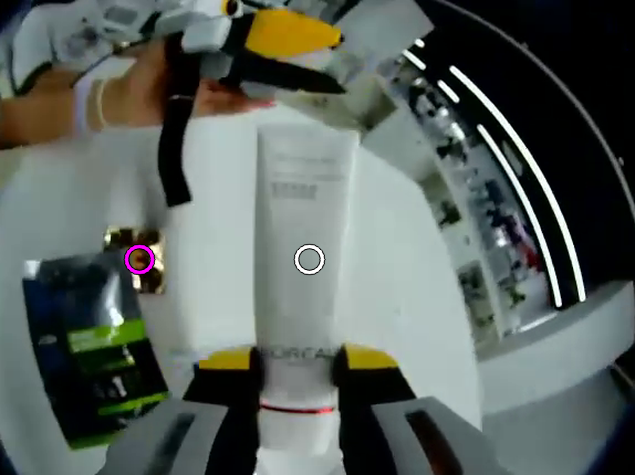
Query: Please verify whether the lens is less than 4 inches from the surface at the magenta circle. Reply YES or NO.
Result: NO
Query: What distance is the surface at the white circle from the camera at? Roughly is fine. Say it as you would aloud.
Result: four inches
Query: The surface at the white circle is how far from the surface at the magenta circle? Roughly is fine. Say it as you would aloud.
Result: seven inches
